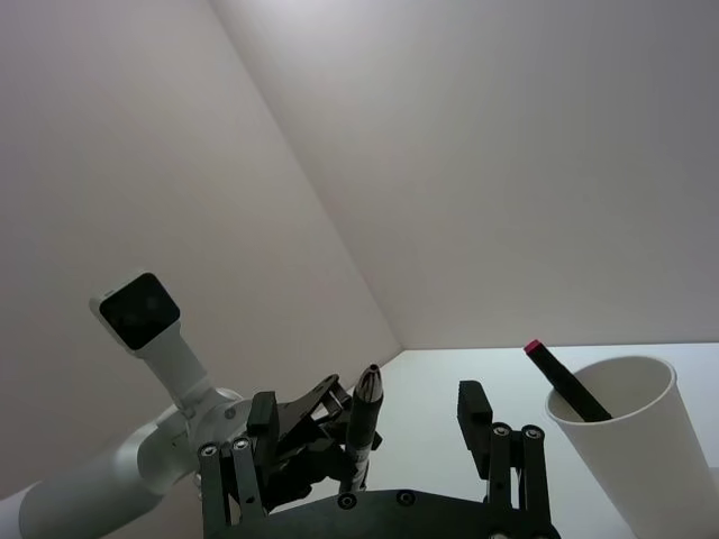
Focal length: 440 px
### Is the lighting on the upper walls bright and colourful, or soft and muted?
Soft and muted

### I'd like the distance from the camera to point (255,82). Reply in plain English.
It's roughly 1002 millimeters from the lens.

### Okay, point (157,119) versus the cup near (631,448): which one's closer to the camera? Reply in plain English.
The cup near (631,448) is closest.

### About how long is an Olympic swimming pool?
50 metres

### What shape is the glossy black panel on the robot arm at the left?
It is a square with rounded corners.

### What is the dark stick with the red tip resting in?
A white cup

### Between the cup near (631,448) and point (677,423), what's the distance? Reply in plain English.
Approximately 33 millimeters.

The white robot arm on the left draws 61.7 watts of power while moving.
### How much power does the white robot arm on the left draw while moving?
61.7 watts

